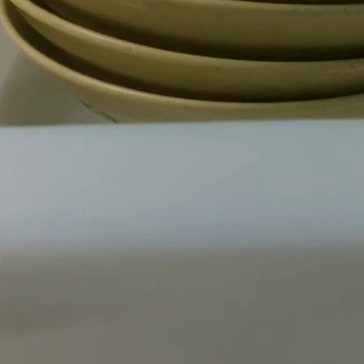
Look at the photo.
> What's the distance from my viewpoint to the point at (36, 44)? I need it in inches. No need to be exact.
roughly 13in
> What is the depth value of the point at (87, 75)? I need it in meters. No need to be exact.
roughly 0.30m
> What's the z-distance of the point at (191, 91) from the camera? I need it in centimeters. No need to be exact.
roughly 28cm
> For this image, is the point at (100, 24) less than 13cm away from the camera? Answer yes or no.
no
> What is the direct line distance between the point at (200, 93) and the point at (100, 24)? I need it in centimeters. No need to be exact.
roughly 4cm
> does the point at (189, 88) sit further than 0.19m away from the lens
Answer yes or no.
yes
